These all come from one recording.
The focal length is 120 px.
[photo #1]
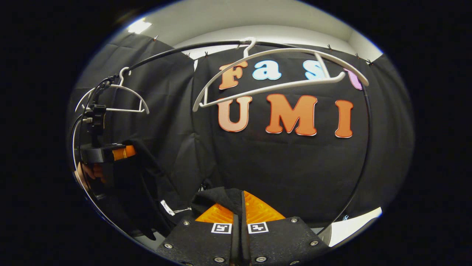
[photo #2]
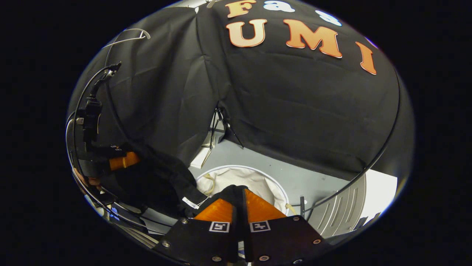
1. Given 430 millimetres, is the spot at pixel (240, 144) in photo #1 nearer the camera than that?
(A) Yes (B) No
B
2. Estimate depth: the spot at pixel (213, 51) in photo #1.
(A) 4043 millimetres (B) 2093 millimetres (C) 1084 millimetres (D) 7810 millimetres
C
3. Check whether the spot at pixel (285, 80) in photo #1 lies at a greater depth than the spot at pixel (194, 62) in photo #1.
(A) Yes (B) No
B
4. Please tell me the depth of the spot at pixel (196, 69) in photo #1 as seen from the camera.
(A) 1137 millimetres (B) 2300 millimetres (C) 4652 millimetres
A
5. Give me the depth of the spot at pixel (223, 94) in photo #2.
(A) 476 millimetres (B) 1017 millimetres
B
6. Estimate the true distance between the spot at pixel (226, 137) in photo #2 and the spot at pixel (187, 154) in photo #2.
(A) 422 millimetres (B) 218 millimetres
A
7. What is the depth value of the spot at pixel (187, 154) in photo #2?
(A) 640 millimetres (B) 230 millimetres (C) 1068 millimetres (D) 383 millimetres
C
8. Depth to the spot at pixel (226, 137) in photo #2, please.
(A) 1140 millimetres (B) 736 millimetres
A
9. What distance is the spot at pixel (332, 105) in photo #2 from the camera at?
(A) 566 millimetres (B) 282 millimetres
A
